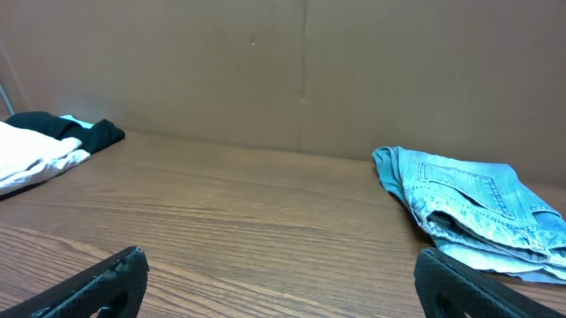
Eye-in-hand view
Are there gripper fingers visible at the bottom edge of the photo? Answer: Yes, two dark ones
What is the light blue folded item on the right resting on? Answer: A brown wooden surface
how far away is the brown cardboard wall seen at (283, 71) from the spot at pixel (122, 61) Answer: Straight-line distance, the spot at pixel (122, 61) to the brown cardboard wall seen at (283, 71): 38.5cm.
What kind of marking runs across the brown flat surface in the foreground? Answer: Wood grain lines
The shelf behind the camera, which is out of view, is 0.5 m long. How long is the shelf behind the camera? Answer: 0.5 m
